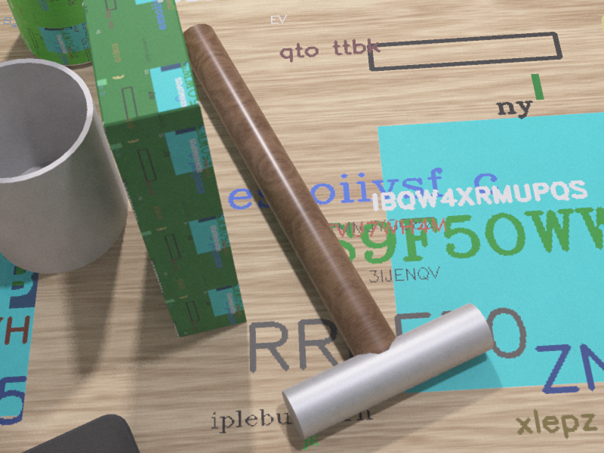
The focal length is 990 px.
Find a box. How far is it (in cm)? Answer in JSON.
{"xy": [164, 157], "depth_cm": 41.0}
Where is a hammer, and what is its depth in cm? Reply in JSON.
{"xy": [330, 269], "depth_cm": 53.5}
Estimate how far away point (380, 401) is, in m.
0.507
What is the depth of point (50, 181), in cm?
50.3
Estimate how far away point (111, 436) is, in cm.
50.9
